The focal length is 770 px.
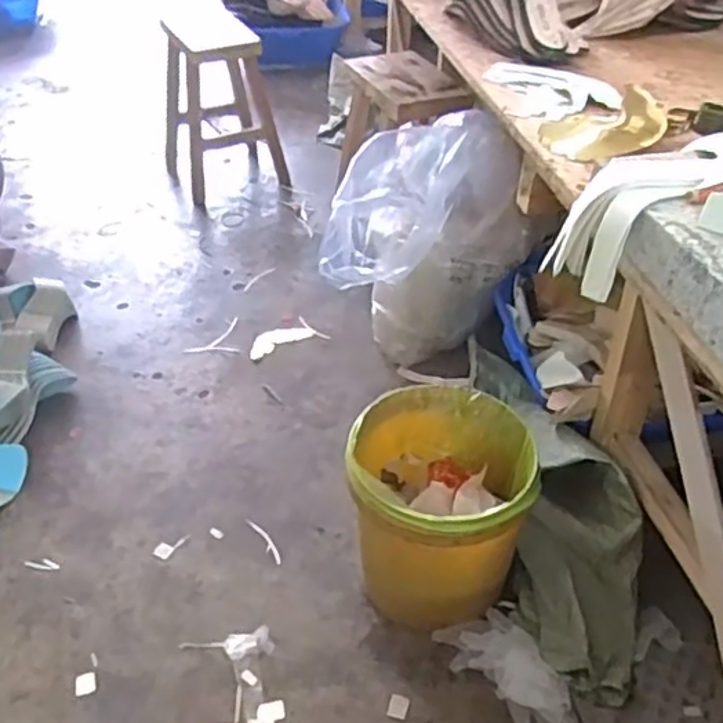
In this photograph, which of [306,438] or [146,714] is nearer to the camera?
[146,714]

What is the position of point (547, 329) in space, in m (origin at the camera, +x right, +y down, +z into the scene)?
(0.370, -0.065, 1.530)

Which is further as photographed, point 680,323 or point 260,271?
point 260,271

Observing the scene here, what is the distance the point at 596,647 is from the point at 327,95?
2.207 meters

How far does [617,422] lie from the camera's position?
1208 millimetres

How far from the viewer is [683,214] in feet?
2.127

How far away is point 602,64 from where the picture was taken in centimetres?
109.7

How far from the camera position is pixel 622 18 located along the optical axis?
1176mm

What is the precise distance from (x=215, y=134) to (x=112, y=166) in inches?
17.94

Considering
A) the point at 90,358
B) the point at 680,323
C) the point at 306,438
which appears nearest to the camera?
the point at 680,323

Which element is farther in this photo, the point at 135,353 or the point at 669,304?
the point at 135,353

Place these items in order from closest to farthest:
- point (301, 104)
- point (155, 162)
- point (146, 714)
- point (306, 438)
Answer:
1. point (146, 714)
2. point (306, 438)
3. point (155, 162)
4. point (301, 104)

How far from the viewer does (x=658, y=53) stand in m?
1.135

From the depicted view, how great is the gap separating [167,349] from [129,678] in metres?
0.791

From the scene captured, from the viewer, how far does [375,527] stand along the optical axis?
1.061 meters

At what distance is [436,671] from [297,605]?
9.41 inches

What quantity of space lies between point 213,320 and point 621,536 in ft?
3.463

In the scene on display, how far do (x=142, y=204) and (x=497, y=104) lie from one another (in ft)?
5.104

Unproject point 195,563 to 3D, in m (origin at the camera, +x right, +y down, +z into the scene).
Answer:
(-0.277, 0.336, 1.276)

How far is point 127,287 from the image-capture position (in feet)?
6.307

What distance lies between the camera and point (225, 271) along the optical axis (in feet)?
6.532

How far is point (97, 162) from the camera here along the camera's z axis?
2517 millimetres

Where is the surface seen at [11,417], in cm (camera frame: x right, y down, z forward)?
(-66.1, 10.6, 144.9)
